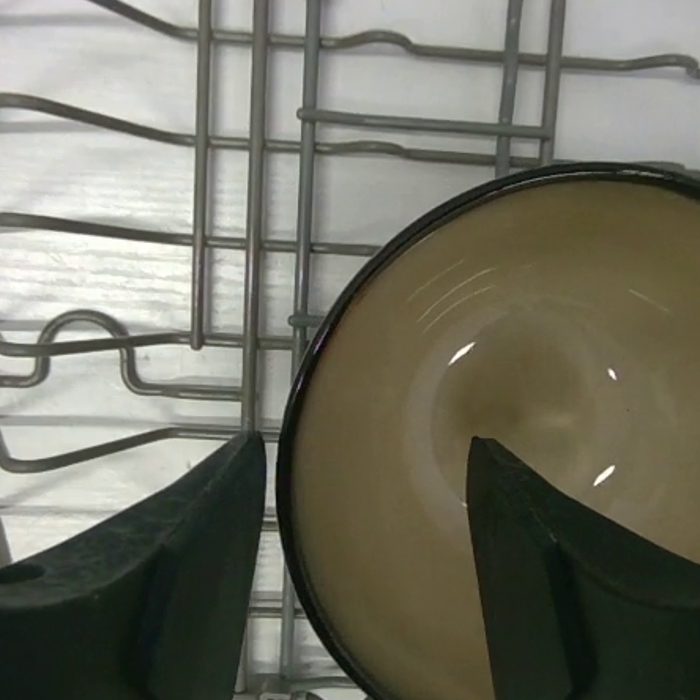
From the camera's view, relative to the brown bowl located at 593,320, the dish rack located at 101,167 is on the left.
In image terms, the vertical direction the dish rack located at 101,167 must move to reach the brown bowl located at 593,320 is down.
